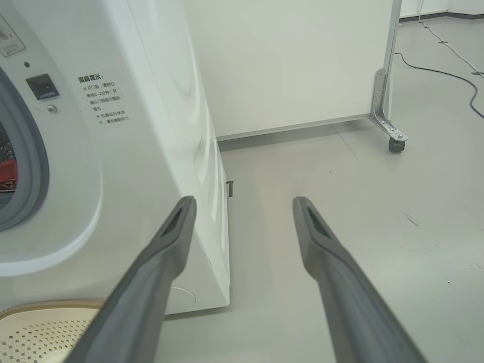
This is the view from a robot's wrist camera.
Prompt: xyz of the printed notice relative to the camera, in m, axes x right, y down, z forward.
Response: (-0.114, -0.090, 0.212)

